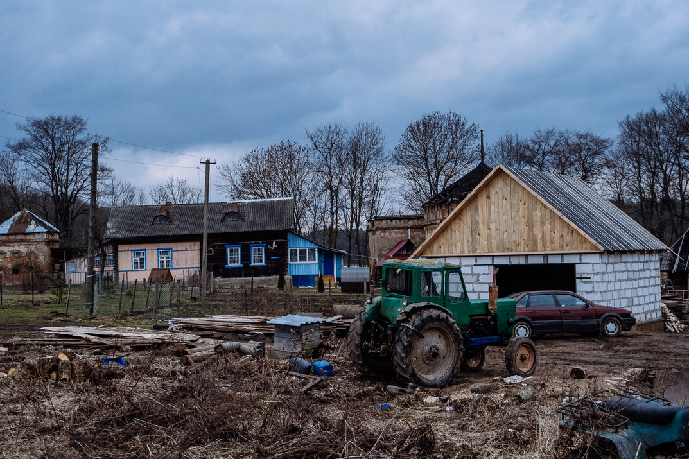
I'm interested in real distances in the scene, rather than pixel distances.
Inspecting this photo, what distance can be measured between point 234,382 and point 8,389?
339 centimetres

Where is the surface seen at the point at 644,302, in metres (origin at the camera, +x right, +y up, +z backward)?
(9.99, -2.42, -18.53)

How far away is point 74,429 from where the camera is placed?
6127 millimetres

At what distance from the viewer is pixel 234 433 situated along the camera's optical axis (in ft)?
19.8

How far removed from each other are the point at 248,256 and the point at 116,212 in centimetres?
1042

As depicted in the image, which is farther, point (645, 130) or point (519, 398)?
point (645, 130)

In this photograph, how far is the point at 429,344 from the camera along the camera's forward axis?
29.4ft

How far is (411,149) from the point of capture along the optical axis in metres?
46.6

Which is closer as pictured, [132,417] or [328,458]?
[328,458]

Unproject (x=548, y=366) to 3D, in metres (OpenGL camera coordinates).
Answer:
(3.98, -2.68, -10.87)

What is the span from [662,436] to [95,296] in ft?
66.1

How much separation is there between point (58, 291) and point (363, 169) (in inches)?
1173

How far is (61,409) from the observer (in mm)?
7114

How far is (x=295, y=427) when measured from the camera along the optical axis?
5952 millimetres

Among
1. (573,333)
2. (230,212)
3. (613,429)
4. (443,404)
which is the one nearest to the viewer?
(613,429)

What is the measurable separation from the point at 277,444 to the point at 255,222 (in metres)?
33.4

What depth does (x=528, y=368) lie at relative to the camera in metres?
10.0

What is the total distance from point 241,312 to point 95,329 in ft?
21.1

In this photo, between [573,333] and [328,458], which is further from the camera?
[573,333]

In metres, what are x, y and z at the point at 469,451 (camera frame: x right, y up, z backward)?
(1.26, -2.23, -5.57)

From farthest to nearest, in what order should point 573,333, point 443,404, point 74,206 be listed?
point 74,206 → point 573,333 → point 443,404

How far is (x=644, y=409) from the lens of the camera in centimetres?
444

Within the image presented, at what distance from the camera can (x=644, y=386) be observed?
8.31 m
